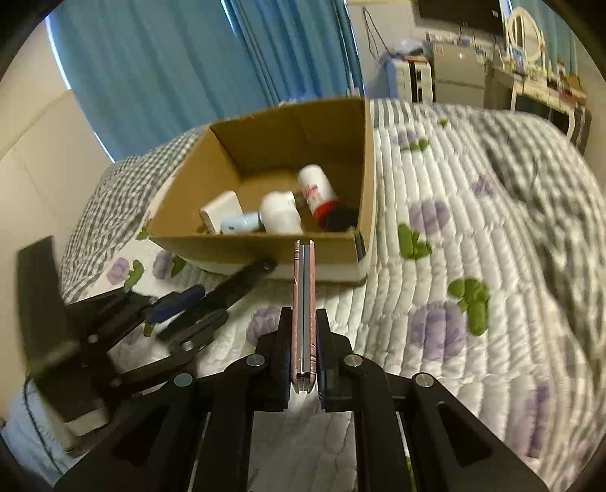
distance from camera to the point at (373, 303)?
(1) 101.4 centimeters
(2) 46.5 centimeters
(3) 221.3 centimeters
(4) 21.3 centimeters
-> (4)
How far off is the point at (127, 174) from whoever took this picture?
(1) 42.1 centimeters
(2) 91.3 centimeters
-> (1)
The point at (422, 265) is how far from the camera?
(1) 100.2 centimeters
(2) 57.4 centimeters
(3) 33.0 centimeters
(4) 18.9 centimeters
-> (4)
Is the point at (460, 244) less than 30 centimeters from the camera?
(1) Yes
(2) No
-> (1)
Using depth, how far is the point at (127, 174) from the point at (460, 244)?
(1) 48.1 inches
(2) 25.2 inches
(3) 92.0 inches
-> (2)
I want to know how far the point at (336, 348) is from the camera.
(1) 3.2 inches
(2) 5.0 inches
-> (1)
